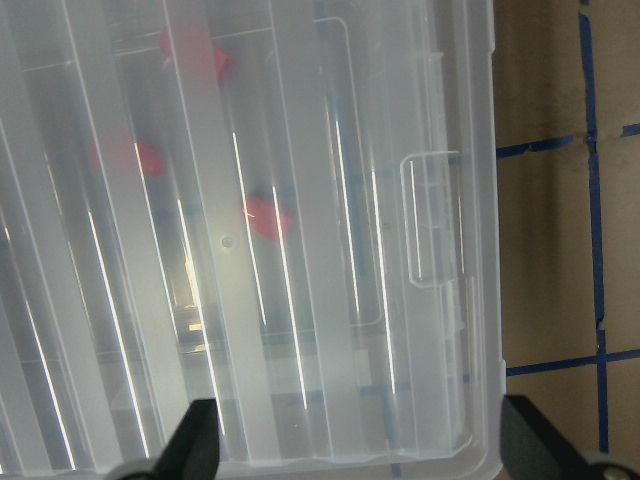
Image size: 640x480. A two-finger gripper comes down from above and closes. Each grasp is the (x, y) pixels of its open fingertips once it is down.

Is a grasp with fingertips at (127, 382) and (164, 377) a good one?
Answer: Yes

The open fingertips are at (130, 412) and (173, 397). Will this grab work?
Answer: Yes

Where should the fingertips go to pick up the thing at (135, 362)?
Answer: [[124, 384], [166, 374]]

